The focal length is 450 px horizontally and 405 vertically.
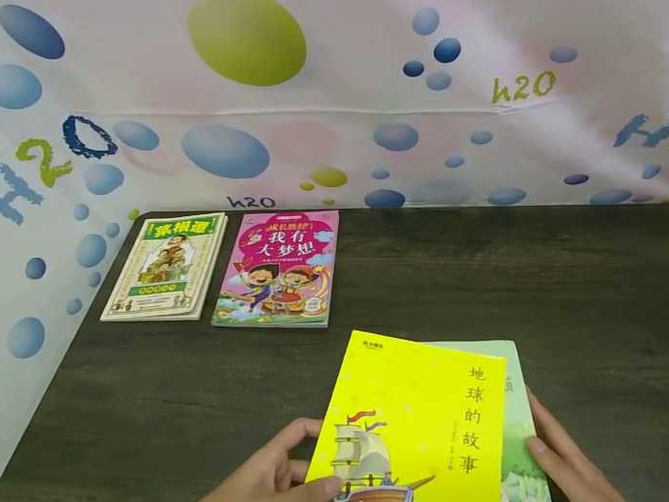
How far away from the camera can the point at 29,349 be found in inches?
25.34

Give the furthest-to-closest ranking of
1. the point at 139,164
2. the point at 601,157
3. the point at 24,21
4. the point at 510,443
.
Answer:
1. the point at 139,164
2. the point at 601,157
3. the point at 24,21
4. the point at 510,443

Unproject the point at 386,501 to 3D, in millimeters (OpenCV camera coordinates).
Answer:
(46, 237, 413)

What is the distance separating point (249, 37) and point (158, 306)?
423mm

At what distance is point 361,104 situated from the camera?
0.52 m

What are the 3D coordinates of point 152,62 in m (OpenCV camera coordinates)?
(-0.203, -0.234, 0.498)

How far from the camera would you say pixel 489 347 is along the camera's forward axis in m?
0.49

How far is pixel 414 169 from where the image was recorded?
0.66 metres

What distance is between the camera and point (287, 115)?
0.56 meters

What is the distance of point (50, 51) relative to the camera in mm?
502

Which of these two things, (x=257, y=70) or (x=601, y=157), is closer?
(x=257, y=70)

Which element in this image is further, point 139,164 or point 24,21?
point 139,164

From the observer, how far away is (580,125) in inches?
22.05

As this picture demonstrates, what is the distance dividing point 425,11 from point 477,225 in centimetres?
39.4

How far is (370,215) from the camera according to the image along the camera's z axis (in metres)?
0.76

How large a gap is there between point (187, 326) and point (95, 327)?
0.13 metres

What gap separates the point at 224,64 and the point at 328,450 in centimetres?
45.2

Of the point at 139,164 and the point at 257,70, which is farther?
the point at 139,164

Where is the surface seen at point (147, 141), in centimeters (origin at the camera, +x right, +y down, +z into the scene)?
(-26.1, -17.1, 63.6)

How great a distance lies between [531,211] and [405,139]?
0.926 ft

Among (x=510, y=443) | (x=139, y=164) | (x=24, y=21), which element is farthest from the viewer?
(x=139, y=164)

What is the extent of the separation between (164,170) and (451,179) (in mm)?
440

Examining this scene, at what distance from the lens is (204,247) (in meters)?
0.72
